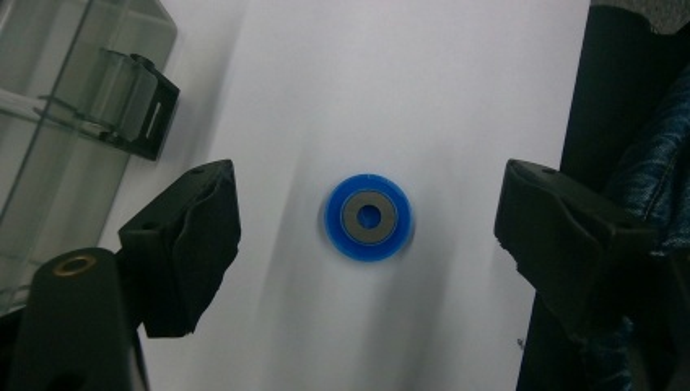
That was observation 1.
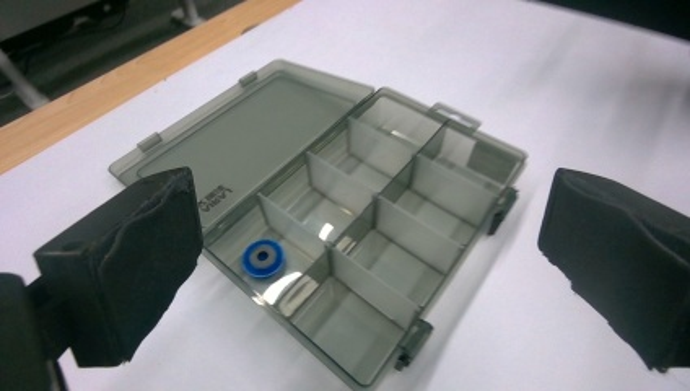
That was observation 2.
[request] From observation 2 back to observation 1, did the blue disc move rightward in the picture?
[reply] Yes
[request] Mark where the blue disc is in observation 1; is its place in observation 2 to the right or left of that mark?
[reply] Left
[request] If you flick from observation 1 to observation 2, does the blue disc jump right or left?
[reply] Left
